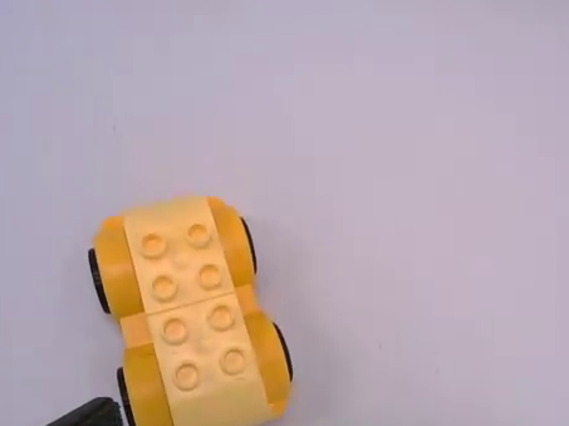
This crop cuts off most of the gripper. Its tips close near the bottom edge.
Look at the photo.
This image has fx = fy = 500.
Does the yellow car appear on the right-hand side relative to the gripper?
[A] No
[B] Yes
[A]
What forward advance puts the fingertips level with the yellow car?
[A] 2.8 inches
[B] 1.5 inches
[A]
